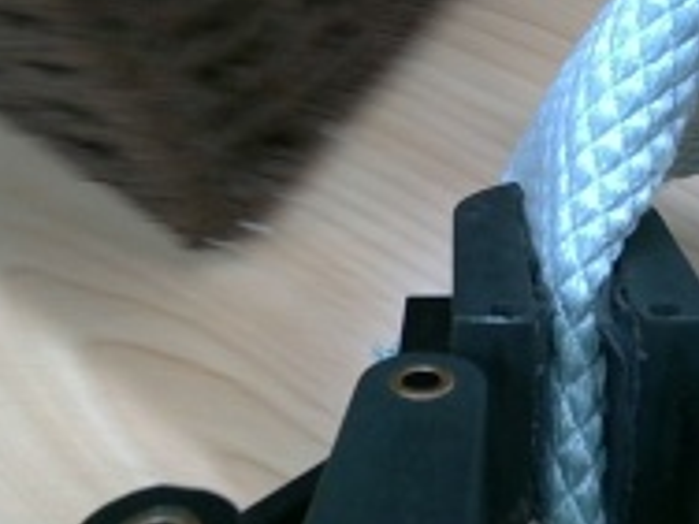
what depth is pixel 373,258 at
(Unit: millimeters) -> 179 millimeters
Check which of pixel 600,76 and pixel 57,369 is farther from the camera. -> Pixel 57,369
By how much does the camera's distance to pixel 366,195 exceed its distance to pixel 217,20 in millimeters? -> 27 millimeters
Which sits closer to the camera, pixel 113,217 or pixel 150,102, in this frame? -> Pixel 150,102
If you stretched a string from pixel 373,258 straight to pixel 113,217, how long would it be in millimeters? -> 62 millimeters
